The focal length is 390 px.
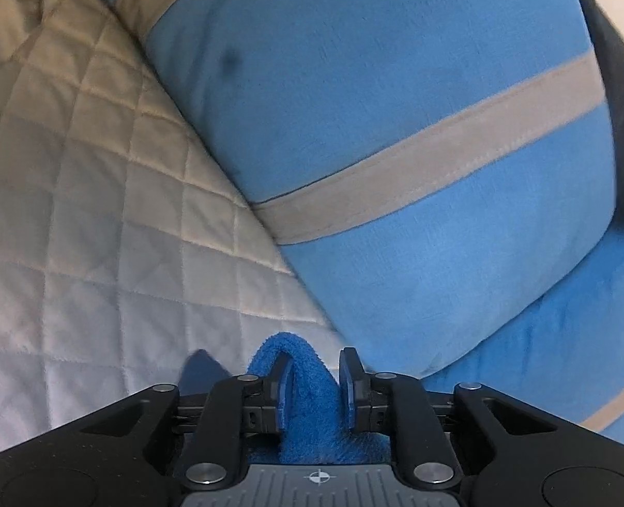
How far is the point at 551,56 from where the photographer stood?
0.619 feet

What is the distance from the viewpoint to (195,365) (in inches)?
7.74

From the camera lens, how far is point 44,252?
146mm

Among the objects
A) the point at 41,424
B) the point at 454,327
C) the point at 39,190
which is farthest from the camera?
the point at 454,327

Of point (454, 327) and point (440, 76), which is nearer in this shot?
point (440, 76)

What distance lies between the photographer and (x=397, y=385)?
0.096 metres

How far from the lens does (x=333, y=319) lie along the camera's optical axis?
0.963ft

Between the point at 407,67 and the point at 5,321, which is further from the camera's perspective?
the point at 407,67

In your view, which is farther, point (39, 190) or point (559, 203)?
point (559, 203)

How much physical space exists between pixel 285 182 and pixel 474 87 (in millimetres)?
132

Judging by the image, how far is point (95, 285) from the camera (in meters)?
0.165

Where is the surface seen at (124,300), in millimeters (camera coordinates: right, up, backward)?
(-94, -23, -175)

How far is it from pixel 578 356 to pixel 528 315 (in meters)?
0.070

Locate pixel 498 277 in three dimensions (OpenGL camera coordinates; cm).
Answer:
(13.5, -1.6, -25.5)

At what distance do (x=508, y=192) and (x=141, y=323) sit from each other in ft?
0.767

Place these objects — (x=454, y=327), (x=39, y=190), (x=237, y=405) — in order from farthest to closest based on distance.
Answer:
(x=454, y=327) > (x=39, y=190) > (x=237, y=405)

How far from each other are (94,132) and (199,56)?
0.252ft

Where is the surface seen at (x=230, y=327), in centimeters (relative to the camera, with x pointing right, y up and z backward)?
(-5.0, -4.5, -22.9)

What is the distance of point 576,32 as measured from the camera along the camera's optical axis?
0.184 metres

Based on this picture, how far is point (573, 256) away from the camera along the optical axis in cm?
27.1

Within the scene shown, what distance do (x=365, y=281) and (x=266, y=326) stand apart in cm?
7.4

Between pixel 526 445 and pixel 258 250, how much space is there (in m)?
0.230

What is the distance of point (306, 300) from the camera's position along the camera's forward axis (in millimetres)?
292
